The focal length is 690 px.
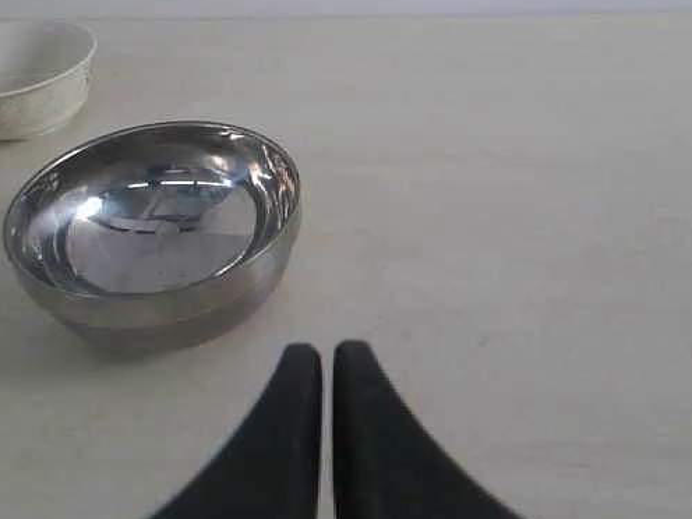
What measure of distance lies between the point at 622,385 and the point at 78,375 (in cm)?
25.2

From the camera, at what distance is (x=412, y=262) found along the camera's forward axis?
384 millimetres

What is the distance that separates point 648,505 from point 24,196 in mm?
310

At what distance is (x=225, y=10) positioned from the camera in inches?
25.38

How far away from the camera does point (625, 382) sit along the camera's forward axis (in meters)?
0.321

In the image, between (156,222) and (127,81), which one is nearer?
(156,222)

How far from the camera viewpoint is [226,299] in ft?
0.995

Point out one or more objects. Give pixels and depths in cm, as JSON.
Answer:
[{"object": "plain steel bowl", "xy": [154, 229], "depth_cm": 38.7}]

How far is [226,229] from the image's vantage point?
1.301ft

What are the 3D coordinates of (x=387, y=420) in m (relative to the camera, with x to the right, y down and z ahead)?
(0.005, 0.021, 0.091)

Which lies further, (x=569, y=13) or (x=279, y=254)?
(x=569, y=13)

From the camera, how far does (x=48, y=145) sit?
0.486 meters

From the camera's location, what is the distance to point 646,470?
0.289 metres

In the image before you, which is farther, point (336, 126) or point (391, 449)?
point (336, 126)

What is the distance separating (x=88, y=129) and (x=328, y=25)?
0.819ft

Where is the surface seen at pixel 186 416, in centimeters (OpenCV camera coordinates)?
(-7.2, 7.0, 31.3)

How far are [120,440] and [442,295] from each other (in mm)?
171

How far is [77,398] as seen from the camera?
0.323 m
